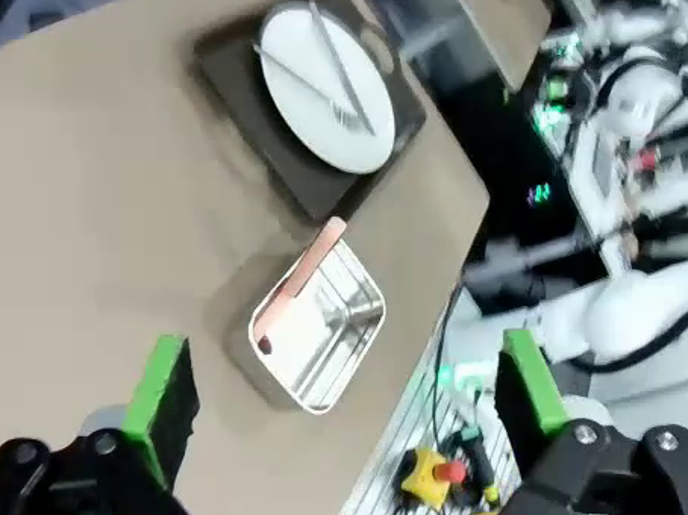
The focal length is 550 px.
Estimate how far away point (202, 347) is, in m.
0.504
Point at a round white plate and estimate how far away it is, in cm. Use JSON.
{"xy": [290, 40], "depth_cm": 74.3}
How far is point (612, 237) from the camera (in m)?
2.059
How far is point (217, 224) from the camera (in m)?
0.571
